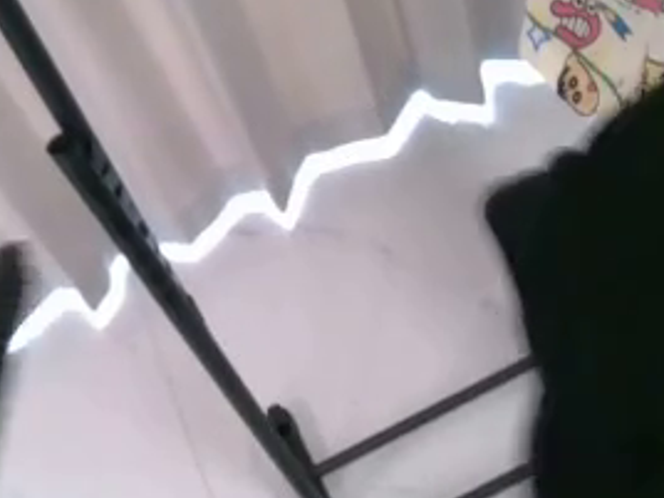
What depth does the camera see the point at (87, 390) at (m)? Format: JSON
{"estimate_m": 1.335}
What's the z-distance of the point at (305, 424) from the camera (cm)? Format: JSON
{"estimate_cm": 120.6}
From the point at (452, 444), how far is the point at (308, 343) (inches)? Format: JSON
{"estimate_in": 11.4}
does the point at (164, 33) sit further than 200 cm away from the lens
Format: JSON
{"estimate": false}
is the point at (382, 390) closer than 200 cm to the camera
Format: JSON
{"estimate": true}
